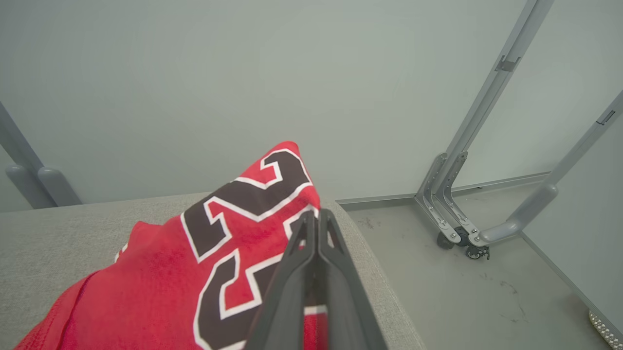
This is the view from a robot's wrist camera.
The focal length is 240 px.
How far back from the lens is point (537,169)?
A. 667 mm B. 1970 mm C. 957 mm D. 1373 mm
C.
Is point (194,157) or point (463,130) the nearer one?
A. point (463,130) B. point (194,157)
B.
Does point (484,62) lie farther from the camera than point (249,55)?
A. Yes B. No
A.
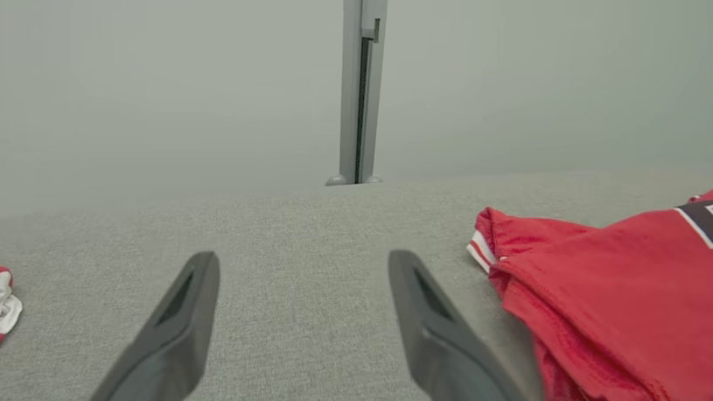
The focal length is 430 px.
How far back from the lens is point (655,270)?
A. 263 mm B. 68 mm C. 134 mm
A.
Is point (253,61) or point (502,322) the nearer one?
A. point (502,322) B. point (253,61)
A.
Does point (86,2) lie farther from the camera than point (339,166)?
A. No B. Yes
A.
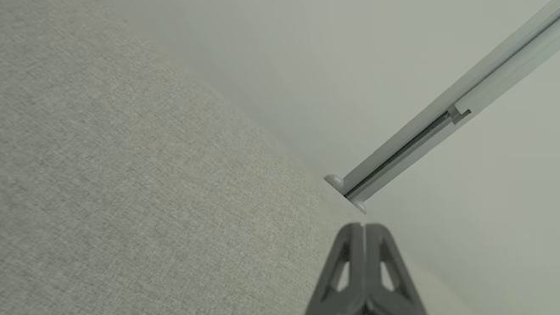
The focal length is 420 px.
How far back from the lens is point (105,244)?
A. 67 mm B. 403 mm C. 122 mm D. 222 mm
D.
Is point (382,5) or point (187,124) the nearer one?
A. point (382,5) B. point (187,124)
B.
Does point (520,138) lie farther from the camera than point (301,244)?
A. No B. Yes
B.
